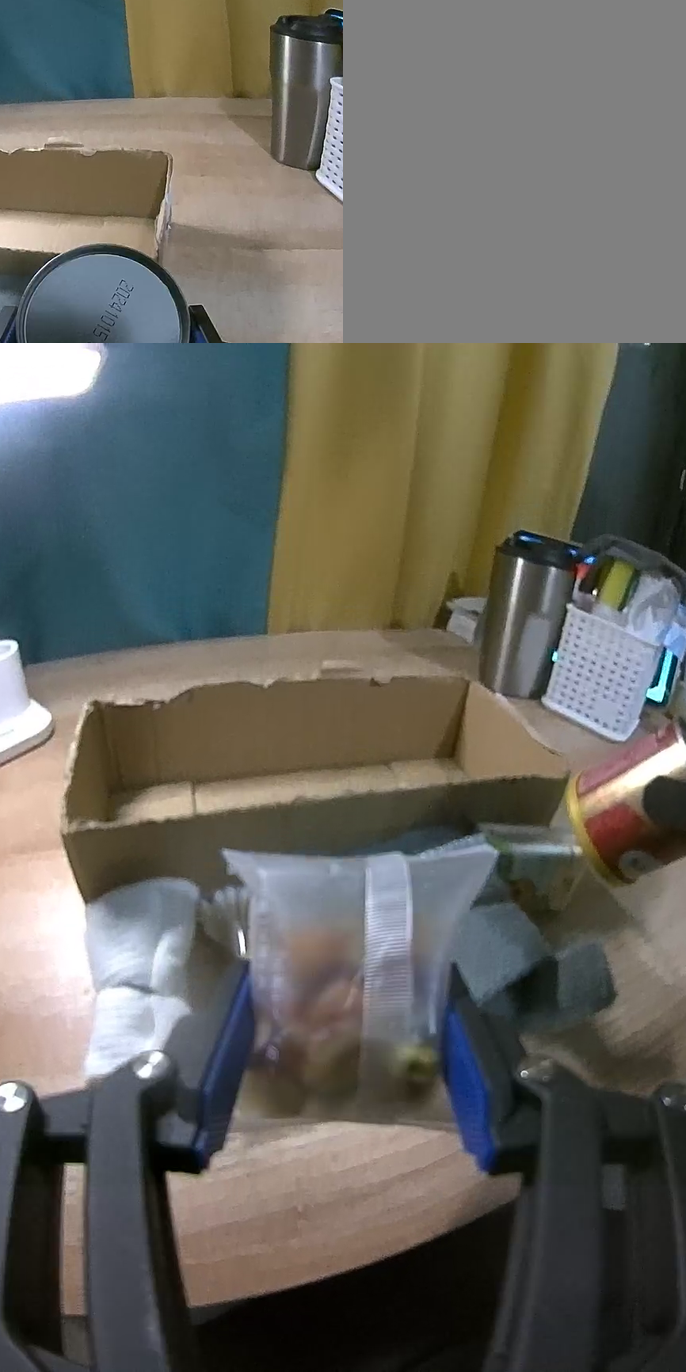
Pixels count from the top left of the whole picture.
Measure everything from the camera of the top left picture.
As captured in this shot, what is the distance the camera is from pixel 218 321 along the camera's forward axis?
0.750 feet

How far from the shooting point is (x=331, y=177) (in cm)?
34.8

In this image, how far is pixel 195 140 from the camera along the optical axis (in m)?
0.452

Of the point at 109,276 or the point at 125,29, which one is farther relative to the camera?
the point at 125,29

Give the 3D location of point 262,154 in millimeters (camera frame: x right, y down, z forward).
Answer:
(112, -23, 423)

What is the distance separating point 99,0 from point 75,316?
0.498m

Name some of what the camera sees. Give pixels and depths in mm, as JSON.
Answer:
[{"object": "box", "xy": [15, 211], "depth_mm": 319}, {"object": "steel tumbler", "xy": [300, 91], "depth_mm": 346}]

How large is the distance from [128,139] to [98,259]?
1.181 ft

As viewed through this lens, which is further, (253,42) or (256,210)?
(253,42)

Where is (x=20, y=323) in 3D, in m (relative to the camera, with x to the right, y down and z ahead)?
(-0.043, 0.044, 0.088)

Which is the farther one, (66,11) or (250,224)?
(66,11)

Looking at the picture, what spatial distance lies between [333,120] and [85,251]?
0.301m

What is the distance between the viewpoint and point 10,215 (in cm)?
31.5

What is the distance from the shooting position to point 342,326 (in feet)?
0.723

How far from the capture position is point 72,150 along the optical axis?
11.55 inches

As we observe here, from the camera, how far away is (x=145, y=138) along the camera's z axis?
1.514 ft

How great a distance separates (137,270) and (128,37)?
48.1 cm

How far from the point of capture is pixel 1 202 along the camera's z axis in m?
0.320
